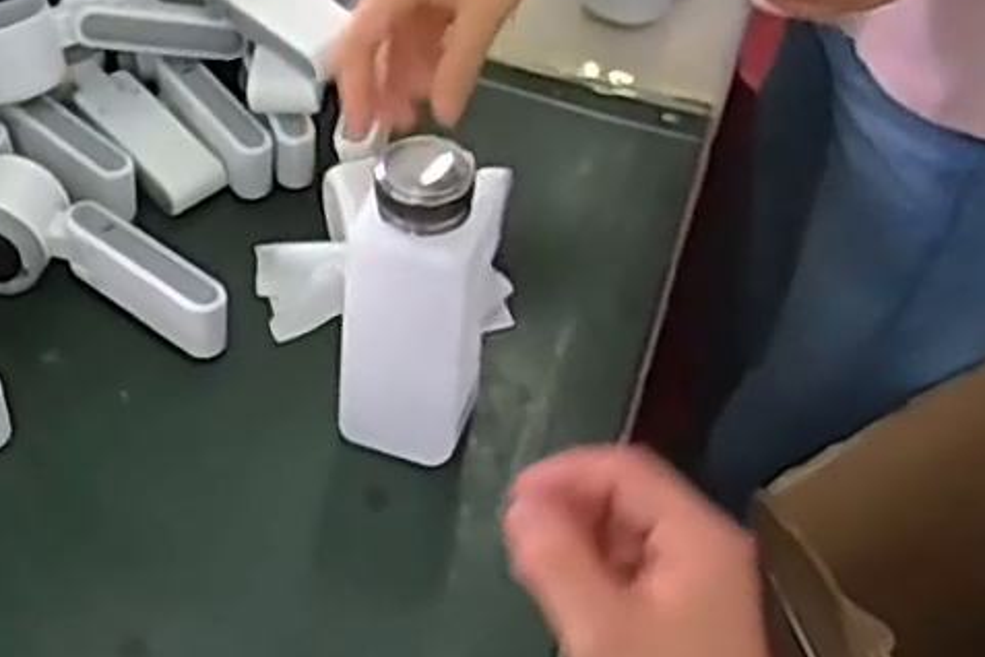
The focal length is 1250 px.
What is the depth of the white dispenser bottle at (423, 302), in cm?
56.3
